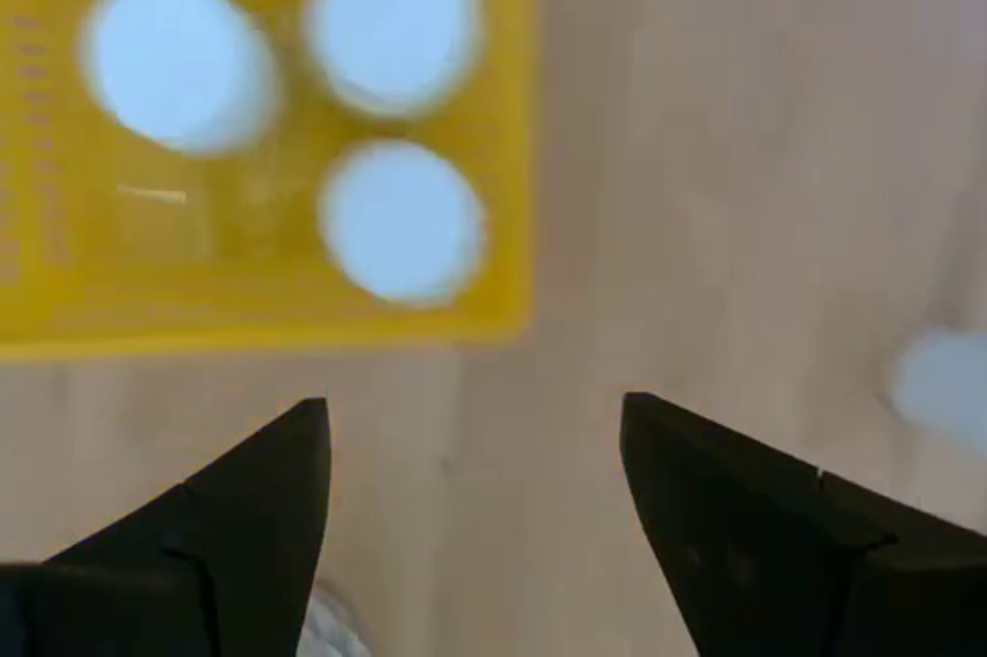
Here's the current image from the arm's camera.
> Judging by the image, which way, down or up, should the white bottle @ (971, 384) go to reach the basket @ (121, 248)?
up
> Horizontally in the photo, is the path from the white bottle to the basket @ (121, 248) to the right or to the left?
left
